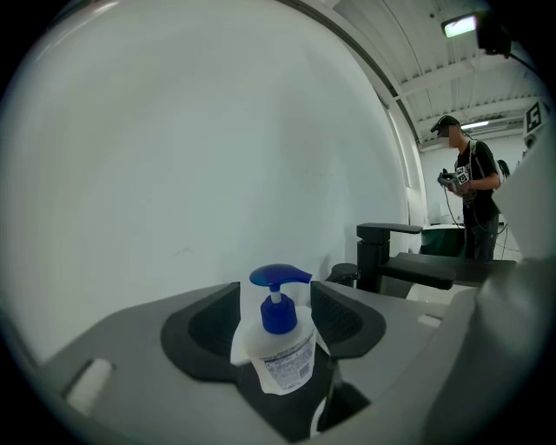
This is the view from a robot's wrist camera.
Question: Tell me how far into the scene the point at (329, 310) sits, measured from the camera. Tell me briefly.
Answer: Approximately 6.6 cm.

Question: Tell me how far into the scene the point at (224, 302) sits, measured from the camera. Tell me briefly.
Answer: Approximately 6.7 cm.

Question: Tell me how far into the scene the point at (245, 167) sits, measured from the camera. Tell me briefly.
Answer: Approximately 14.4 cm.

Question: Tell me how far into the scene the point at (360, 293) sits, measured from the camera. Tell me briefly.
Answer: Approximately 6.2 cm.

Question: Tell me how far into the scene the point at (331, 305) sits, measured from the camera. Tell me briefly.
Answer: Approximately 6.4 cm.

